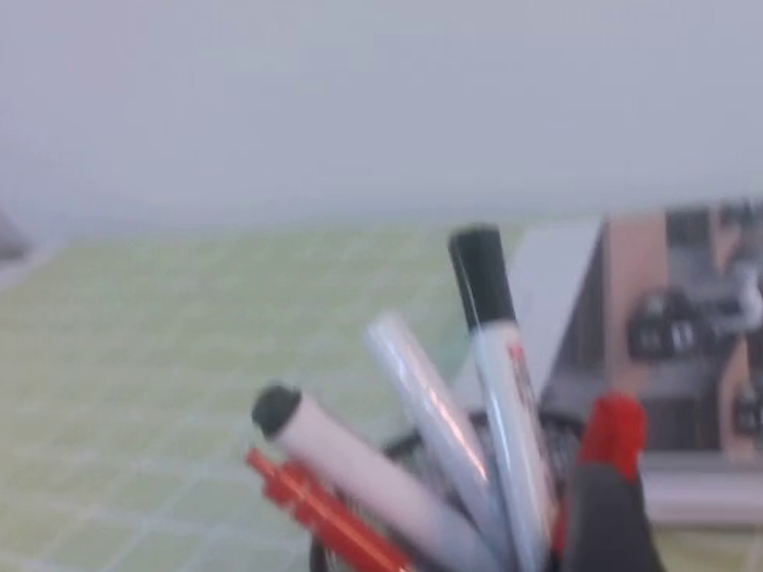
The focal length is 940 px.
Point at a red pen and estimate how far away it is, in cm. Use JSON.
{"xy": [384, 568], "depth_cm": 24.7}
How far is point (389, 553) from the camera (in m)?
0.250
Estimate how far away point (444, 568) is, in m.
0.255
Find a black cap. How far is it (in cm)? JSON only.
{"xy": [475, 246], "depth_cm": 27.3}
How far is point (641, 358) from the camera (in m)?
0.436
